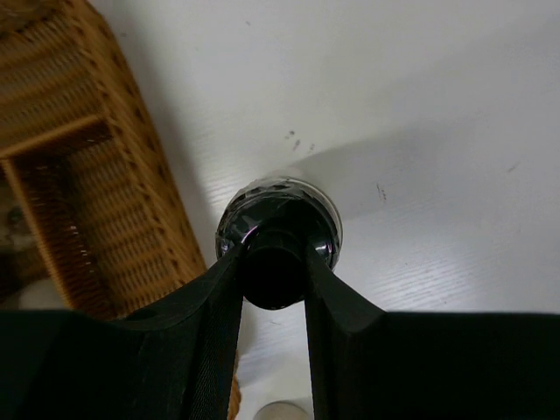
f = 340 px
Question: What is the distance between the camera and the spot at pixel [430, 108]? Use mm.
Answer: Around 304 millimetres

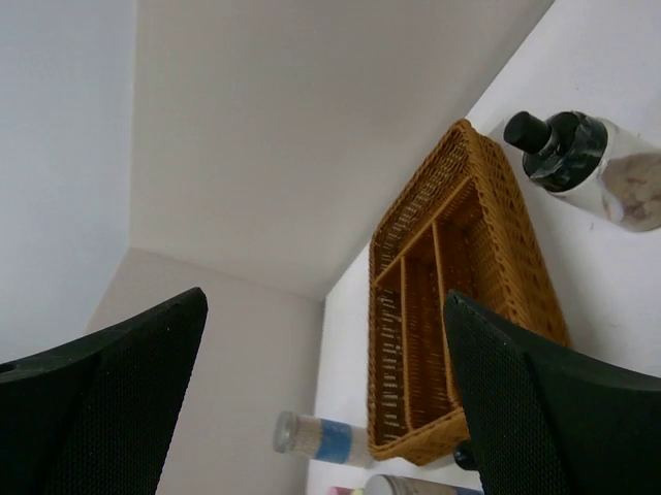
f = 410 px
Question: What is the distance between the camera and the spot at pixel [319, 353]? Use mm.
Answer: Around 1101 millimetres

